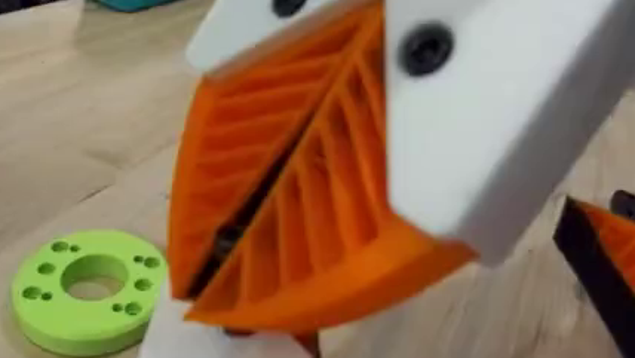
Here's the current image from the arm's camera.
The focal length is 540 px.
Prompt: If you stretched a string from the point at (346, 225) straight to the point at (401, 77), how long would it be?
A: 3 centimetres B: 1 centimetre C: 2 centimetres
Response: A

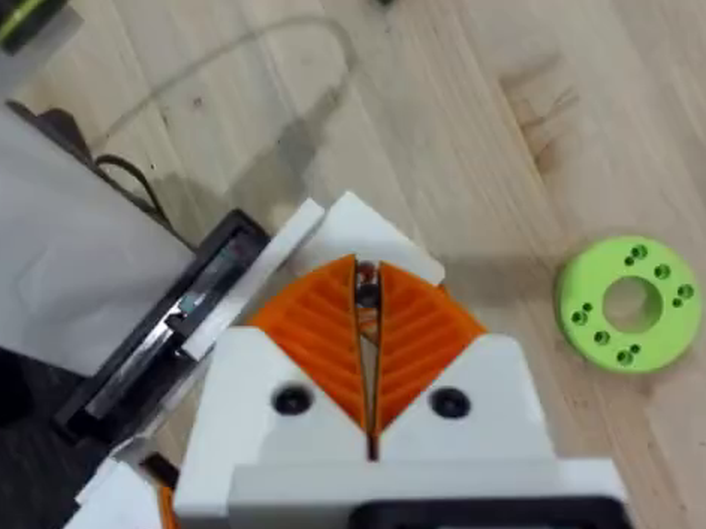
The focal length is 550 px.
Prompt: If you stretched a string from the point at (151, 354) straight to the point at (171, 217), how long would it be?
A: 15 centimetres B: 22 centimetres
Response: B

